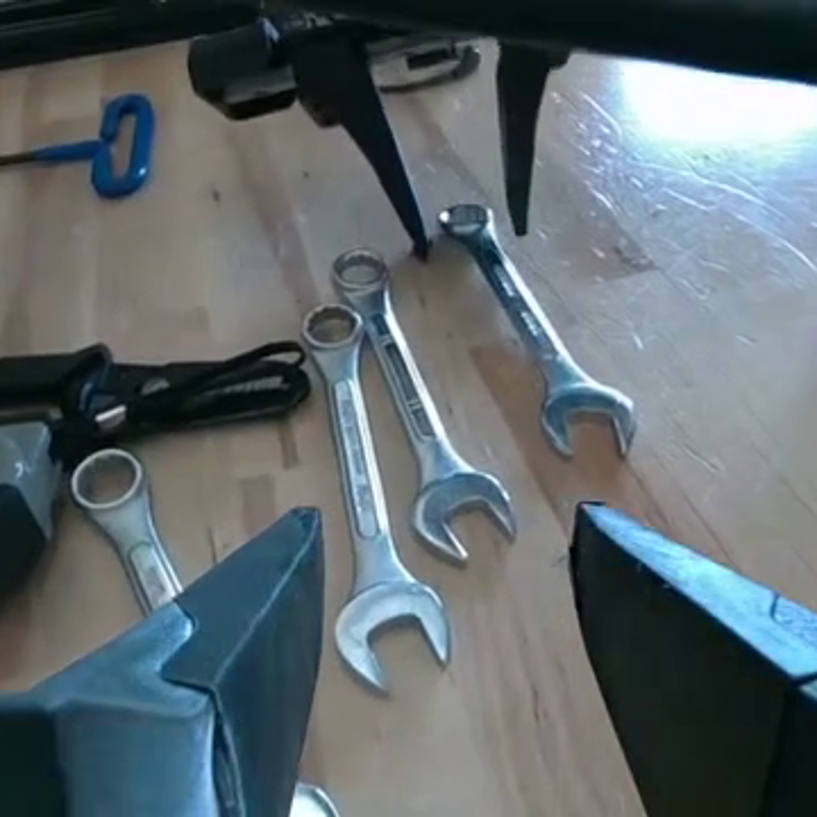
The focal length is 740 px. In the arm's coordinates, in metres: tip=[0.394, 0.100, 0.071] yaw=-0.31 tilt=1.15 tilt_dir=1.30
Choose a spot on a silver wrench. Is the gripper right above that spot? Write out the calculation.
Silver wrench: pixel (393, 600)
Spot straight below the gripper: (463, 750)
Offset right in the image ≈ -0.015 m
Offset up in the image ≈ 0.037 m
Image right, in the arm's axes = (cos(yaw), sin(yaw)) = (cos(-0.31), sin(-0.31)) = (0.952, -0.305)
Image up, in the arm's axes = (-sin(yaw), cos(yaw)) = (0.305, 0.952)
Move = offset right · image right + offset up · image up = -0.015 · (0.952, -0.305) + 0.037 · (0.305, 0.952) = (-0.003, 0.040) m
New position = tip + move = (0.394, 0.100) + (-0.003, 0.040) = (0.391, 0.140) m
Distance to move = √((-0.003)² + 0.040²) = 0.040 m
Lined up (within 0.02 m)? 0.040 ≥ 0.02, so no
